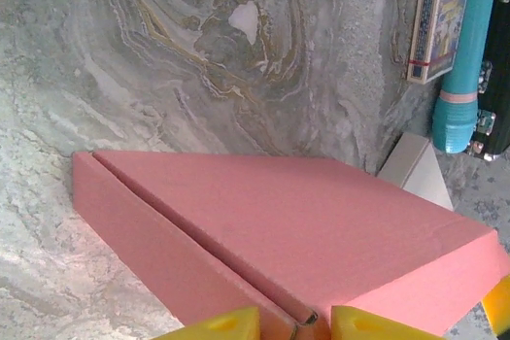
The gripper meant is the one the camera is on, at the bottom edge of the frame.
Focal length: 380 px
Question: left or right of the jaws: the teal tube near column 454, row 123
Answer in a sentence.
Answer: To center on the teal tube near column 454, row 123, the arm must translate right.

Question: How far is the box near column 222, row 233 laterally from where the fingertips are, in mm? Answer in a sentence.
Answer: To be in line with the box near column 222, row 233, the fingertips should slide 23 millimeters to the left.

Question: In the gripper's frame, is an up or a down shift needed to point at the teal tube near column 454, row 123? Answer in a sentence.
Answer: For pointing at the teal tube near column 454, row 123, the required vertical shift in the gripper frame is down.

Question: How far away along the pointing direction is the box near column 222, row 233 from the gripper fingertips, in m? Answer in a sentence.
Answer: In the gripper's forward direction, the gap from the tips to the box near column 222, row 233 measures 0.036 meters.

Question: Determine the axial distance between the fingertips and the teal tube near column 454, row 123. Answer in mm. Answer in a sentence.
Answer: The remaining forward travel before the fingers are even with the teal tube near column 454, row 123 is 323 millimeters.

